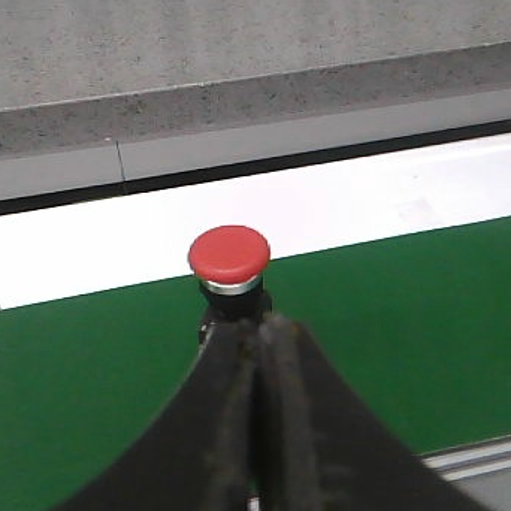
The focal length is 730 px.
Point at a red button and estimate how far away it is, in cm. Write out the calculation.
Pixel: (230, 254)
Edge pixels: (189, 255), (269, 255)
Size in pixels = 269 - 189 = 80 px
Actual size ≈ 3.6 cm
Distance from the camera = focal length * actual size / size in pixels = 730 * 3.6 / 80 = 32.9 cm
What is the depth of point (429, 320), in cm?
39.7
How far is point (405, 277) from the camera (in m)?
0.42
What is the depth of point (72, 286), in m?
0.54
